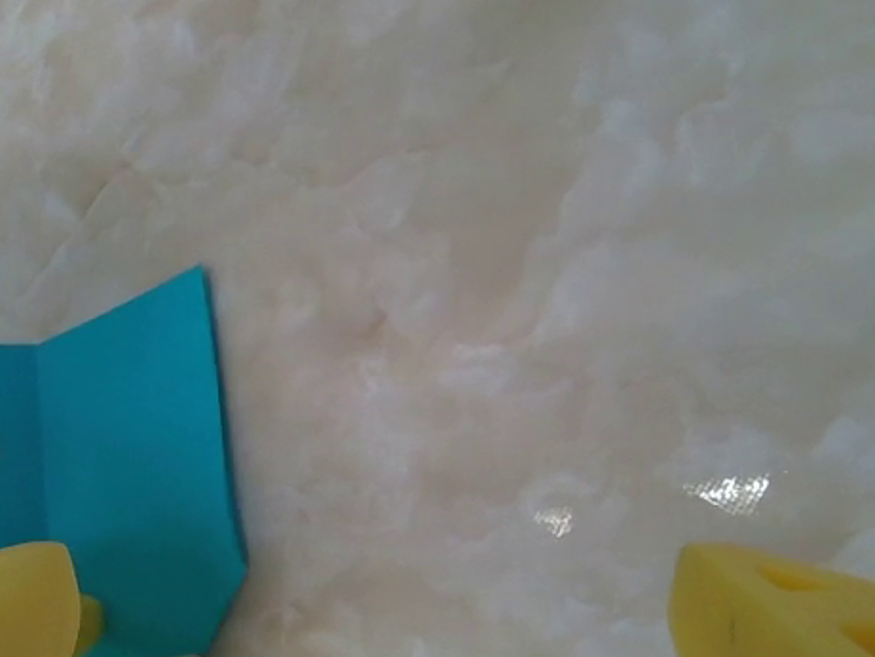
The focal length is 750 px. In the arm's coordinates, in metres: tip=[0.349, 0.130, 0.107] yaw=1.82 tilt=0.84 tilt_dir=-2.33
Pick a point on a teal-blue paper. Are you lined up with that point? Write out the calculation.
Teal-blue paper: pixel (101, 416)
Going straight down, the gripper lands at: (584, 526)
Offset right in the picture ~ -0.168 m
Offset up in the picture ~ 0.032 m
Picture right, in the arm's axes = (cos(yaw), sin(yaw)) = (cos(1.82), sin(1.82)) = (-0.247, 0.969)
Picture up, in the arm's axes = (-sin(yaw), cos(yaw)) = (-0.969, -0.247)
Move = offset right * picture right + offset up * picture up = -0.168 * (-0.247, 0.969) + 0.032 * (-0.969, -0.247) = (0.010, -0.171) m
Goal = tip + move = (0.349, 0.130) + (0.010, -0.171) = (0.359, -0.041) m
Length of the move = sqrt(0.010**2 + (-0.171)**2) = 0.171 m
Lined up (within 0.02 m)? 0.171 >= 0.02, so no
